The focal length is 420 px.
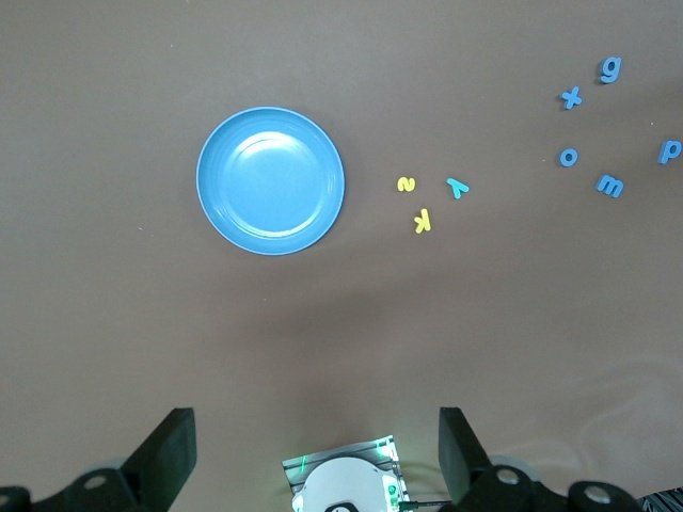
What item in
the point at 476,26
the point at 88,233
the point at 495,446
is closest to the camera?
the point at 476,26

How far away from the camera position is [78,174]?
56.1cm

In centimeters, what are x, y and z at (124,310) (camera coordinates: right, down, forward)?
(-33.0, 7.5, 61.6)

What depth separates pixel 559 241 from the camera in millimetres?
633

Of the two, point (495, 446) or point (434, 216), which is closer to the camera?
point (434, 216)

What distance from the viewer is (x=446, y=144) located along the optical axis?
22.98 inches

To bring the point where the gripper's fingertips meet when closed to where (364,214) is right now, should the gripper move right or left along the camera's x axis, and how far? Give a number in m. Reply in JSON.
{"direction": "right", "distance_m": 0.039}

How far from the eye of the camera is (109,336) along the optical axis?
62.5 cm

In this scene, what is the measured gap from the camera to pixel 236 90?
21.52 inches

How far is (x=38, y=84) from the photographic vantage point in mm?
529

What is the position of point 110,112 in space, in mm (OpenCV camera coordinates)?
(-311, -197, 543)

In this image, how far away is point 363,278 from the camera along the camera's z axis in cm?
62.7

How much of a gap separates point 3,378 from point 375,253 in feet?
1.972

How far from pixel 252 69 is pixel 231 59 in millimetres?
30

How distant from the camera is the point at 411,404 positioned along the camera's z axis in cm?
69.1

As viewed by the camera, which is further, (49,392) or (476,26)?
(49,392)

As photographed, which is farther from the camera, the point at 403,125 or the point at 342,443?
the point at 342,443

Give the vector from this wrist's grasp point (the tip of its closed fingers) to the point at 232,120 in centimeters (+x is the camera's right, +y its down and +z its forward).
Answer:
(-13.6, -24.5, 37.1)

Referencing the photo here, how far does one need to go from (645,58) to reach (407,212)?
39.1 centimetres

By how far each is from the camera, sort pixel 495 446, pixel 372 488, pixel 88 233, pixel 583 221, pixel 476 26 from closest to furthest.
pixel 476 26, pixel 88 233, pixel 583 221, pixel 372 488, pixel 495 446

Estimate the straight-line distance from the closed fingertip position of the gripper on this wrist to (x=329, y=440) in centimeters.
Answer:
58.7

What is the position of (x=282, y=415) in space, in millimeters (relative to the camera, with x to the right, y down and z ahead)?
(-103, 255, 680)

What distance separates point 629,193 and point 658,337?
26.0 cm

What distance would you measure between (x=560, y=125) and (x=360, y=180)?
29.8 centimetres

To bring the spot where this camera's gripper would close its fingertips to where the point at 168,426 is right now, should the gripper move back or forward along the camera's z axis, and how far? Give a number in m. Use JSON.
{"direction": "back", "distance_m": 0.030}

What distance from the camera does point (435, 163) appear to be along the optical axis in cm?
59.0

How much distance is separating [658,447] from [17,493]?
0.964m
